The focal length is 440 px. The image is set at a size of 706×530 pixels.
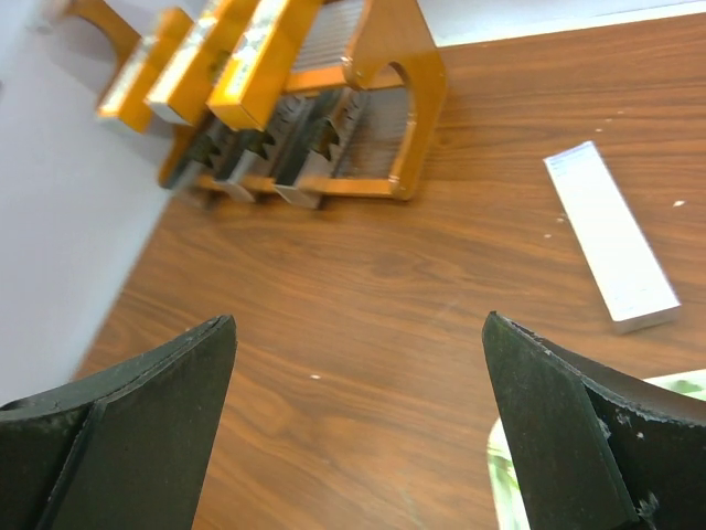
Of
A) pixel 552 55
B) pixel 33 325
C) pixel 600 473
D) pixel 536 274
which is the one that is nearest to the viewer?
pixel 600 473

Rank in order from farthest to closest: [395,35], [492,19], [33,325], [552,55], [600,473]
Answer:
[33,325] → [492,19] → [552,55] → [395,35] → [600,473]

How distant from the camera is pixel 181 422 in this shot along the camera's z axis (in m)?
0.11

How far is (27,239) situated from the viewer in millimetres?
642

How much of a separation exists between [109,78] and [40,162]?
176mm

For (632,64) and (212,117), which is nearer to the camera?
(632,64)

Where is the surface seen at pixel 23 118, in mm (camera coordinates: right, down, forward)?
(-487, -220, 617)

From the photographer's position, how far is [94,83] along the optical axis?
68.0cm

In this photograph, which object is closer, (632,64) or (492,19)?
(632,64)

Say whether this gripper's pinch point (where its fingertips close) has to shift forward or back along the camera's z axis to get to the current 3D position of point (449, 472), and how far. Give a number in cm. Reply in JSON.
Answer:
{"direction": "forward", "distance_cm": 22.3}

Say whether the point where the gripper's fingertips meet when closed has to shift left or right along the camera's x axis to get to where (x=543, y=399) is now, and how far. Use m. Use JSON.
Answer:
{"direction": "right", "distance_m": 0.043}

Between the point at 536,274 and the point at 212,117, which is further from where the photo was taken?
the point at 212,117

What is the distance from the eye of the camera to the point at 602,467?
0.07 meters

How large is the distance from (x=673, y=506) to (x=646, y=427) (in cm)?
1.1

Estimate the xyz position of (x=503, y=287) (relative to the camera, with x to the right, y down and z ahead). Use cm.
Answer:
(13.6, 1.5, 41.5)

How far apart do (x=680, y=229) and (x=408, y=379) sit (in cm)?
27.1

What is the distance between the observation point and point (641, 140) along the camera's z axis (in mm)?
408

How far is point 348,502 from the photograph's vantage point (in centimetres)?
40.3

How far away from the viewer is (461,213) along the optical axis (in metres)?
0.47

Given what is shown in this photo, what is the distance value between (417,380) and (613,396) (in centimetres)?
35.3

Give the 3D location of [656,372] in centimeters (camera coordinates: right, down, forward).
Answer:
(22.7, 7.7, 32.9)

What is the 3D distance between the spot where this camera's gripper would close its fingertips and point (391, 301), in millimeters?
322

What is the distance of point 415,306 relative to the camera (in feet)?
1.49

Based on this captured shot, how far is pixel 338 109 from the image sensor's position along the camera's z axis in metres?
0.55

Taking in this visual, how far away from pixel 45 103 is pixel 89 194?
143 mm

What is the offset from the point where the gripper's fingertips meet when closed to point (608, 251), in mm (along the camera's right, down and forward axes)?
(199, -35, 196)

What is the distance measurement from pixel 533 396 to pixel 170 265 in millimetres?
685
